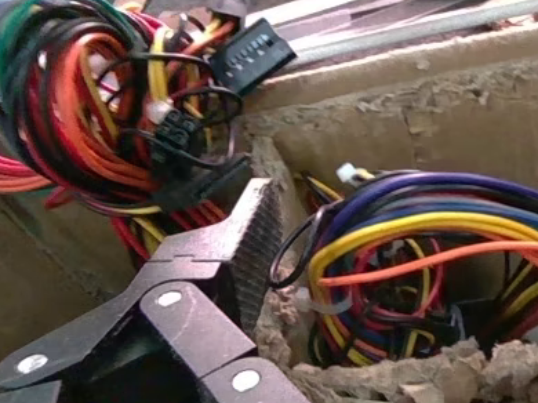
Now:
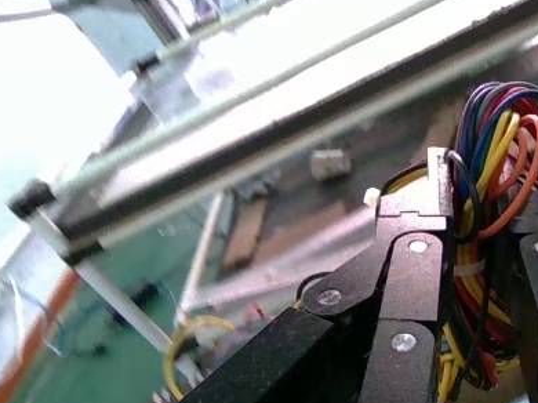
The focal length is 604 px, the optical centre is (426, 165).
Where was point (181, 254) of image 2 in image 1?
hidden
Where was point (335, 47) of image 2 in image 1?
out of view
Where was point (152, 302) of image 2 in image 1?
hidden
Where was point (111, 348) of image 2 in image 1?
out of view
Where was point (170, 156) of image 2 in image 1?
out of view
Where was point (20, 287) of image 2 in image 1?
out of view
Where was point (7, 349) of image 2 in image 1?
out of view
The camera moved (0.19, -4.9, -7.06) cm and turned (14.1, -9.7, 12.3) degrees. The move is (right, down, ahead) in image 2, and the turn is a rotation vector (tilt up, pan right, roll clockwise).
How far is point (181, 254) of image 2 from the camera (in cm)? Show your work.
In image 1: hidden, so can't triangulate
Depth ≈ 246.9 cm
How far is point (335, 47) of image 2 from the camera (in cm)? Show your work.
In image 1: out of view, so can't triangulate
Depth ≈ 96.6 cm
